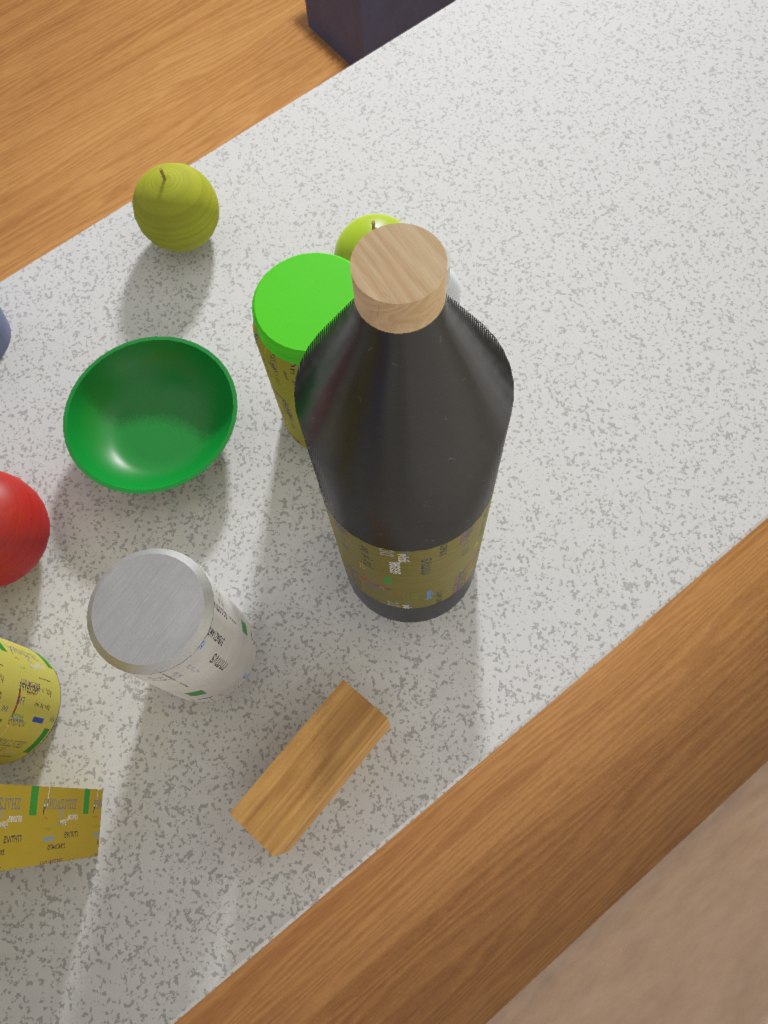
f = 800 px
**Find the depth of the bottle at (405, 426). Report lengths in meters.**
0.28 m.

**What's the length of the vector from the spot at pixel (14, 671) to the bottle at (405, 426) in meters?**
0.30 m.

**Would you say the block at (311, 769) is behind the spot at pixel (378, 139), depth-wise, from the camera's view? Write 1 for yes and 0 for no.**
0

**Is the bowl at (150, 415) further away from the camera than the can at (171, 626)? Write 1 for yes and 0 for no.**
1

**What's the depth of the spot at pixel (14, 671) in this frame in meters?**
0.45 m.

**Is it the spot at pixel (444, 565) or the spot at pixel (417, 247) that's closer to the camera?**
The spot at pixel (417, 247).

**Does the spot at pixel (179, 169) fall at a range of less than 0.29 m from the camera? Write 1 for yes and 0 for no.**
0

**Find the depth of the spot at pixel (314, 587). Report lengths in meters.**
0.53 m.

